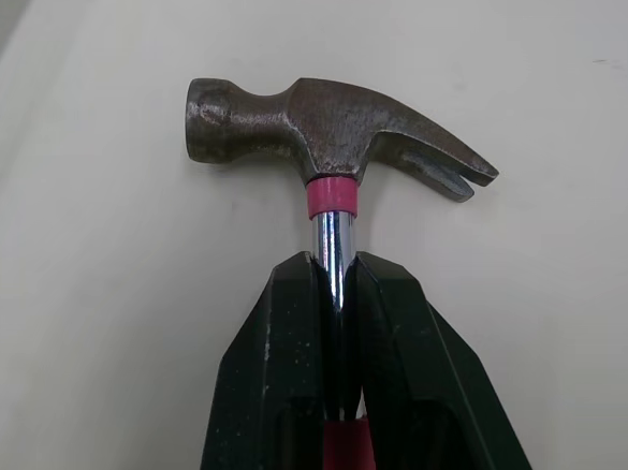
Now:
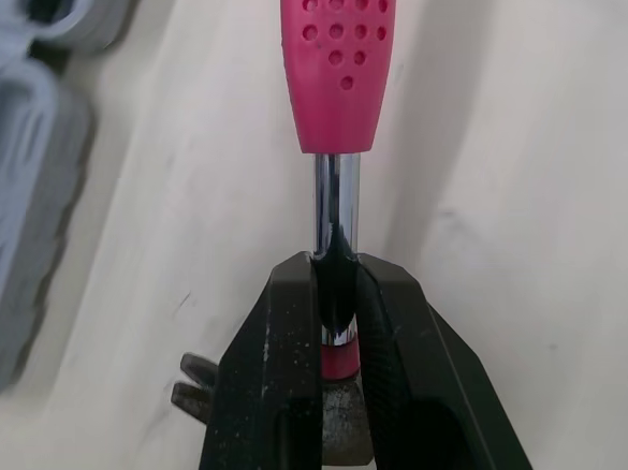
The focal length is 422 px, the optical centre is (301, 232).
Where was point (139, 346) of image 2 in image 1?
out of view
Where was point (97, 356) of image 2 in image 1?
out of view
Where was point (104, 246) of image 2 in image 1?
out of view
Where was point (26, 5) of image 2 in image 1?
out of view
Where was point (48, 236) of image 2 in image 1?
out of view
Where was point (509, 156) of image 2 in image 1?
hidden
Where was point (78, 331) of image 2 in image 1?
out of view
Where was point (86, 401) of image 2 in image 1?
out of view
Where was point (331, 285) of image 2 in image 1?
moved
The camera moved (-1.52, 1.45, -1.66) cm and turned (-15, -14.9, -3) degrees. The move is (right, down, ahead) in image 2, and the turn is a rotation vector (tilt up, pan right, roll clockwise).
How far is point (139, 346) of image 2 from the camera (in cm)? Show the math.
In image 1: out of view, so can't triangulate
Estimated depth ≈ 13.7 cm
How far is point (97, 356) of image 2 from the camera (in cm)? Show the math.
In image 1: out of view, so can't triangulate
Estimated depth ≈ 14.0 cm
